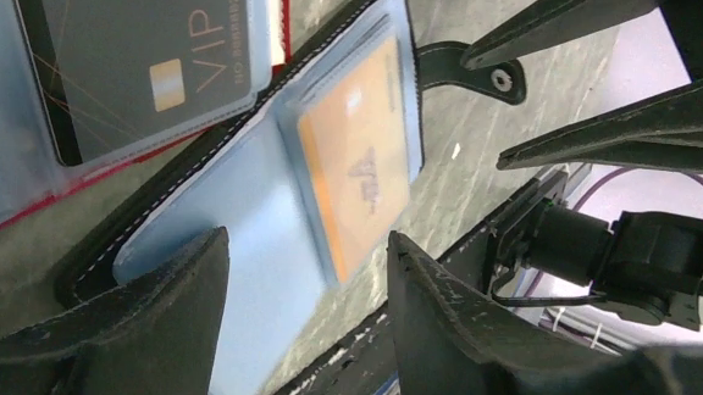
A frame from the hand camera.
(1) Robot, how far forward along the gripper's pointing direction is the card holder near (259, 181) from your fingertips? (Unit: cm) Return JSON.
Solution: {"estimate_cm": 1.9}
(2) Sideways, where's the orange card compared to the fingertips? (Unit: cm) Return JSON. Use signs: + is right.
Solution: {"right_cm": 1.4}
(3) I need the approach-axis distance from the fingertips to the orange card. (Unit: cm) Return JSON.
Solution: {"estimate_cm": 4.8}
